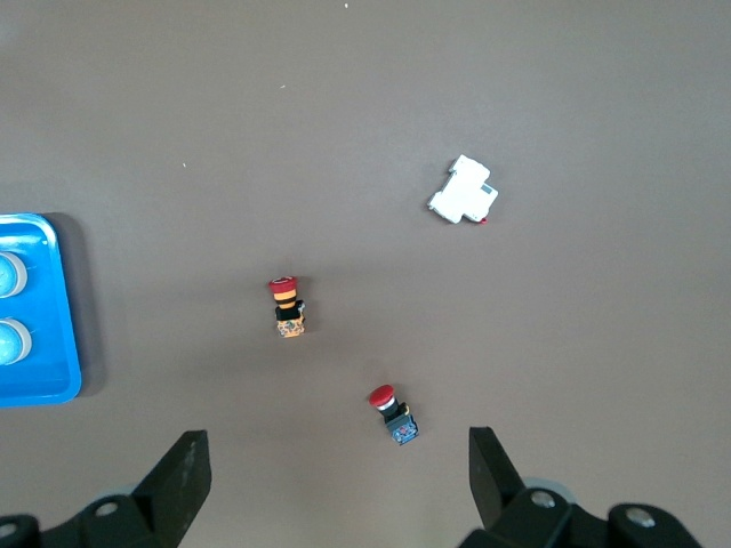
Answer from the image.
Please tell me the depth of point x=414, y=401 as seen from the camera. Tell me briefly.
Around 24.8 inches.
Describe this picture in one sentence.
Two small red-topped figures and a white object lie on a plain grey surface, with part of a blue tray holding two round light blue and white items on the left and black gripper fingers at the bottom.
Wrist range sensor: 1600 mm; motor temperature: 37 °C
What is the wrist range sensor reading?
1600 mm
What's the depth of the spot at x=9, y=339 in this frame? Tell me briefly.
That's 23.4 inches.
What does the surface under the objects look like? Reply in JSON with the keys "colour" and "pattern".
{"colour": "grey", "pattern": "plain"}
Checking: how far is point x=374, y=156 from my camera right now? Tell me briefly.
It's roughly 22.9 inches from the lens.
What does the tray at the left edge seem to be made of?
The tray seems to be made of shiny plastic.
